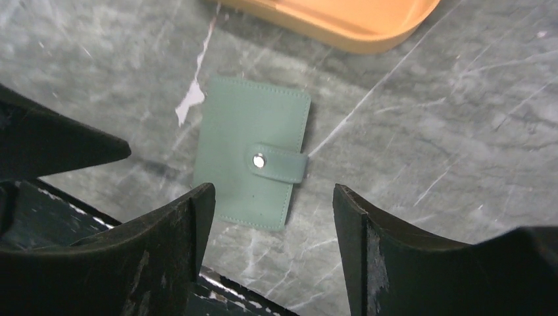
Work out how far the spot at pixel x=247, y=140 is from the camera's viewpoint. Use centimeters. Around 20.5 cm.
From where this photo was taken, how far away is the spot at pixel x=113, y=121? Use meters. It's about 0.244 m away.
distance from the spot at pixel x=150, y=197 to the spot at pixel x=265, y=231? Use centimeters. They're about 10.5 cm apart.
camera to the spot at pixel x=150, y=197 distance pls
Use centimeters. Looks like 24.4 cm.
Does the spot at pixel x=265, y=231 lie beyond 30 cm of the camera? no
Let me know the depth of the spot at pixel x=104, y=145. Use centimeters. It's roughly 18.4 cm from the lens.
